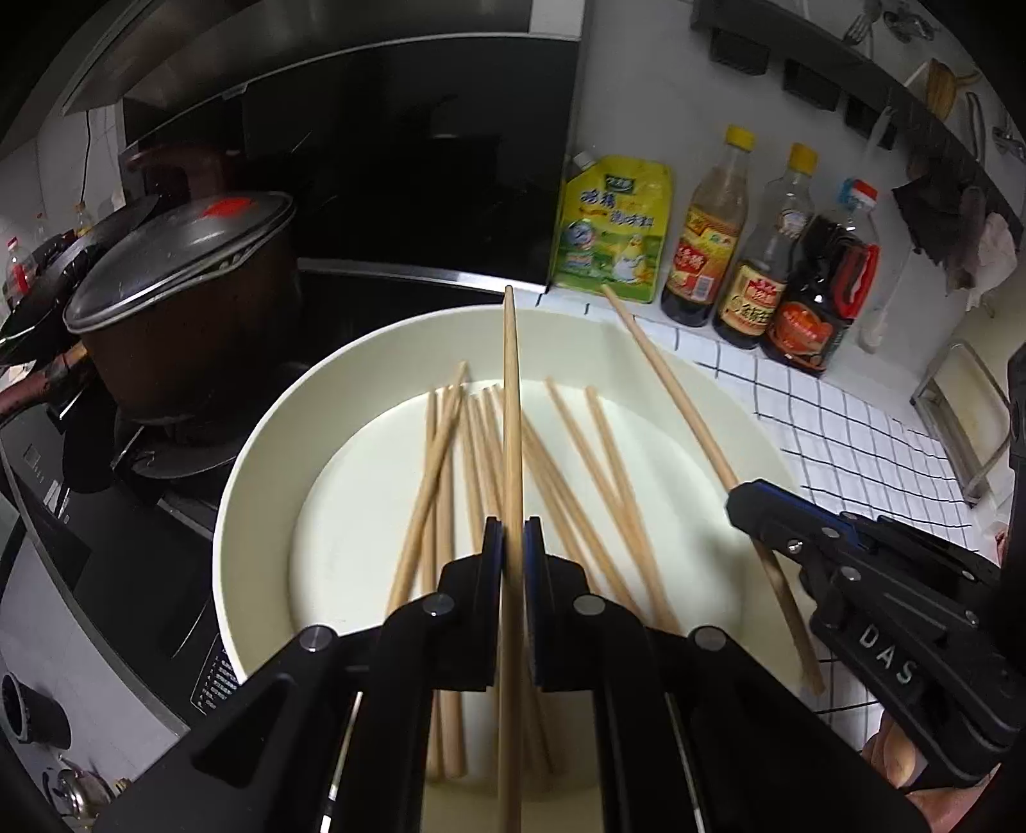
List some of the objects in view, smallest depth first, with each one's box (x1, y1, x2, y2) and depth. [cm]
- sauce bottle: [660, 125, 755, 327], 32.4 cm
- sauce bottle: [713, 143, 818, 349], 36.0 cm
- yellow seasoning pouch: [553, 156, 672, 302], 40.1 cm

